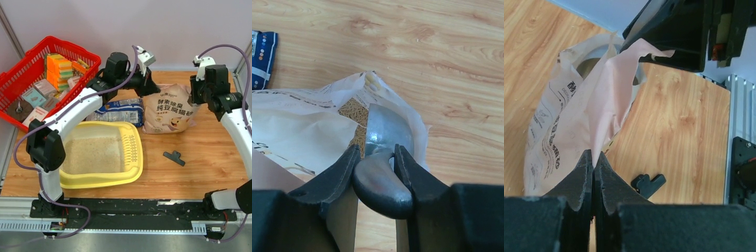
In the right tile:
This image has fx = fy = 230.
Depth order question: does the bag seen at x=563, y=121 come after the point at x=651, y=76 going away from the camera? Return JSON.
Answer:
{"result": false}
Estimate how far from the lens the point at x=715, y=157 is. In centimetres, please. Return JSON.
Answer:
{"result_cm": 56.1}
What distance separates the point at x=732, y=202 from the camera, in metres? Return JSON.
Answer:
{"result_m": 0.516}
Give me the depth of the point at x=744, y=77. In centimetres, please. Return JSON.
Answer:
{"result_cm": 72.6}
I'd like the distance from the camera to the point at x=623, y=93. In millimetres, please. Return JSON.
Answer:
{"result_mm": 147}
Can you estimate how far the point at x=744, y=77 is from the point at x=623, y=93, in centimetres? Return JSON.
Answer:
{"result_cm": 68.2}
